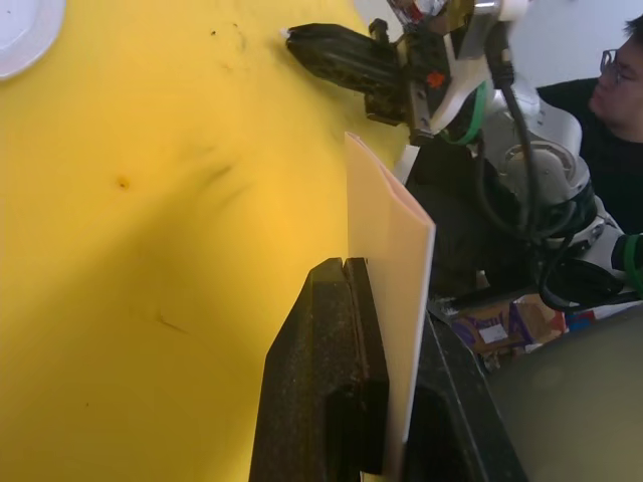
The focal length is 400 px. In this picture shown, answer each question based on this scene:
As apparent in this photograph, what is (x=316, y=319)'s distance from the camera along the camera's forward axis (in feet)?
0.220

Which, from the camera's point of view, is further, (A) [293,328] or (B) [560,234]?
(B) [560,234]

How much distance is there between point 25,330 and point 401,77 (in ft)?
0.795

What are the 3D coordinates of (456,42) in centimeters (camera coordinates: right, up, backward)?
(8.2, 11.4, -23.0)

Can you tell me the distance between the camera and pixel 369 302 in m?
0.070

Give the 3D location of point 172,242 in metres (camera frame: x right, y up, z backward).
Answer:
(-0.051, -0.001, -0.140)

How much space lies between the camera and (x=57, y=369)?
0.103m

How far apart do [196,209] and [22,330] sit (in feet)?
0.231

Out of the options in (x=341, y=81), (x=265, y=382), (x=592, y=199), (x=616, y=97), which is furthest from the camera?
(x=616, y=97)

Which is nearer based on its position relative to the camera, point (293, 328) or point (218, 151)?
point (293, 328)

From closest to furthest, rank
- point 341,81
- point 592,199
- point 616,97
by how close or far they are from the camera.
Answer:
1. point 341,81
2. point 592,199
3. point 616,97

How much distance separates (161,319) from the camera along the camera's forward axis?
12.7 cm

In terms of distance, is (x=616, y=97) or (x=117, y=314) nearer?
(x=117, y=314)

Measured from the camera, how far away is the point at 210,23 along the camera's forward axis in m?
0.210

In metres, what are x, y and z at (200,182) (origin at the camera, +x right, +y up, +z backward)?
(-0.047, 0.023, -0.162)

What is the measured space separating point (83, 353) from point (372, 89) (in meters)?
0.229

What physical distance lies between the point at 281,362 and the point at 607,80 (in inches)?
38.13

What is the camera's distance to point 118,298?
0.119m

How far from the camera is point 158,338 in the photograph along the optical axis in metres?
0.124

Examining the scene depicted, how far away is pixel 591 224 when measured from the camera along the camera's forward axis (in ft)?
1.121

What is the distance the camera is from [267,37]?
24.8cm

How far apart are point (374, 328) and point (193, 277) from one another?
0.093m

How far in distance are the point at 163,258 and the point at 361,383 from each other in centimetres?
9.8
